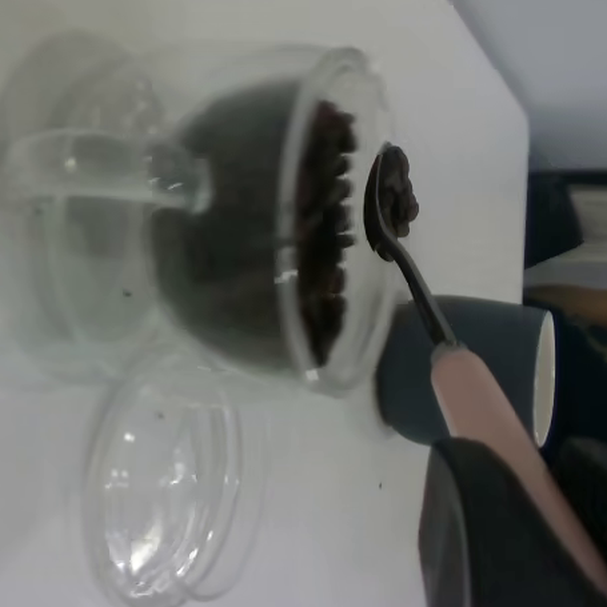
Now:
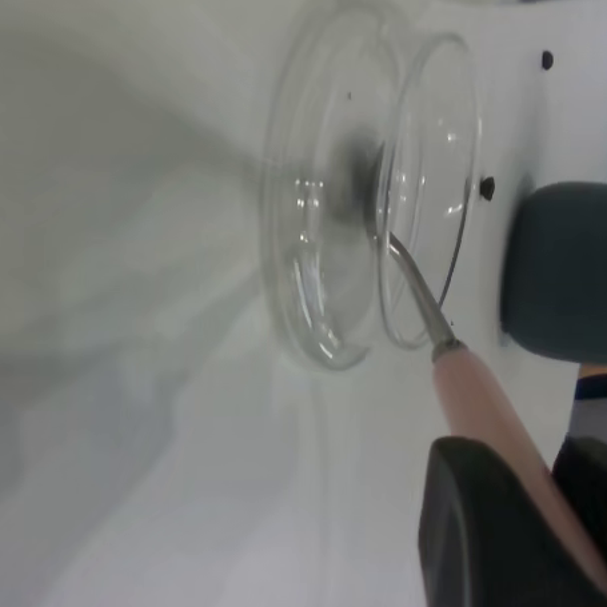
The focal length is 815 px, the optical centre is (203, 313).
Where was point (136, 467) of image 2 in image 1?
out of view
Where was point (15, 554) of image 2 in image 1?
out of view
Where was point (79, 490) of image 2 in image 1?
out of view
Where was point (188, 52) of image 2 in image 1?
out of view
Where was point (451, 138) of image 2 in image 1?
hidden
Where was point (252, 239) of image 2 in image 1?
[78, 567]
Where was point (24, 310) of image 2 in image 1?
out of view
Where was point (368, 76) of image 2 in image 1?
[168, 382]
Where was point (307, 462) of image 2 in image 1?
out of view
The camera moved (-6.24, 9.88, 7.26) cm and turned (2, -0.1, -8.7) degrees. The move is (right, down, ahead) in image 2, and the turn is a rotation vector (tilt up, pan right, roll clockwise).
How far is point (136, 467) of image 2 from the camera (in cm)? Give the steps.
Same point in image 1: out of view, so can't triangulate
Depth by eye ≈ 15.6 cm
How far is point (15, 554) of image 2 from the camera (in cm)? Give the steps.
Same point in image 1: out of view, so can't triangulate
Depth by eye ≈ 12.9 cm
